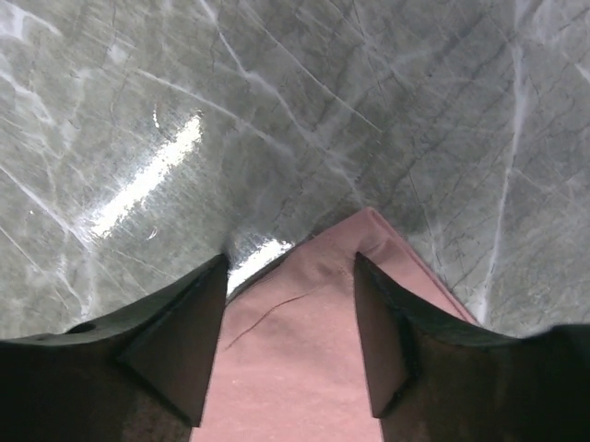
Question: Depth estimate for the surface at (358,390), please.
Answer: 19.0 centimeters.

Question: Can you tell if the surface at (190,206) is closer to the camera than the surface at (190,49)?
Answer: No.

Question: Tell me which of the surface at (277,356) and the surface at (149,231) sits nearer to the lens.
Answer: The surface at (149,231).

Question: Tell me the distance from the viewpoint to the surface at (108,401).
Answer: 6.2 centimeters.

